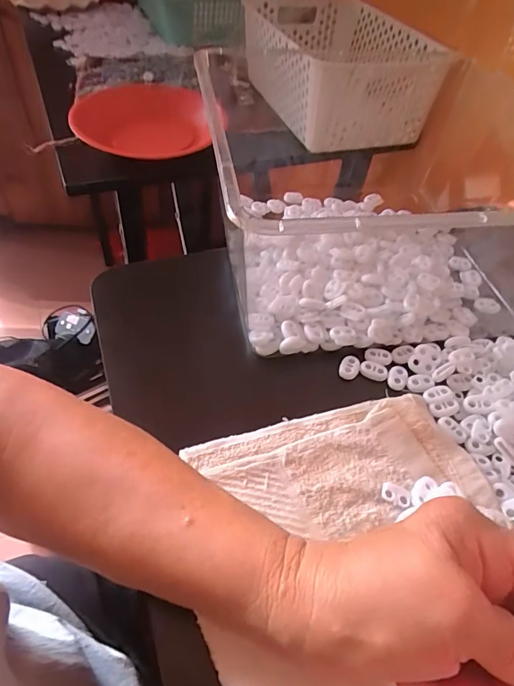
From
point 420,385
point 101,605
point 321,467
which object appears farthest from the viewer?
point 101,605

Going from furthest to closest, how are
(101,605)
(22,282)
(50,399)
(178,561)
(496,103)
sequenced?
1. (22,282)
2. (496,103)
3. (101,605)
4. (50,399)
5. (178,561)

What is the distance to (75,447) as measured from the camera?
0.238 meters

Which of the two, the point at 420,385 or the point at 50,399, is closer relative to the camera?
the point at 50,399

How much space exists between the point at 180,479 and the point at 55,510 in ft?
0.216

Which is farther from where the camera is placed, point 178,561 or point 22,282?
point 22,282

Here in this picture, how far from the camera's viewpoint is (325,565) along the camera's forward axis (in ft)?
0.628

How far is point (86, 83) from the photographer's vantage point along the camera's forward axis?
2.157 ft

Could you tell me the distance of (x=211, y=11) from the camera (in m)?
0.813

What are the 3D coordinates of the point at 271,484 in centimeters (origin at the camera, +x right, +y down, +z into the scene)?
(0.9, 9.1, 28.8)

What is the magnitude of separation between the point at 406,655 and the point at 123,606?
320mm

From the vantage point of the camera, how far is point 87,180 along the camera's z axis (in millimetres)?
495

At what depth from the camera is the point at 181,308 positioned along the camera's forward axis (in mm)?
407

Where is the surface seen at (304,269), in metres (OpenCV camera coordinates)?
(0.044, -0.068, 0.412)

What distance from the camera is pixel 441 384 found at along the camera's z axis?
35.5cm

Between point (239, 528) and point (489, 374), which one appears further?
point (489, 374)

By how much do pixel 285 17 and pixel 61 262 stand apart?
1.133 meters

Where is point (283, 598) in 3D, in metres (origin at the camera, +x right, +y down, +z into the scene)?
(0.011, 0.107, 0.187)

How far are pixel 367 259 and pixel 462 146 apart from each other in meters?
0.451

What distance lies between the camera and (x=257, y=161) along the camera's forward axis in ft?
1.932

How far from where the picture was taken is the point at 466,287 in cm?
42.5

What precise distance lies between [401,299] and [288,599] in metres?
0.280

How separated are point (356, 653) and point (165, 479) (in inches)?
4.47
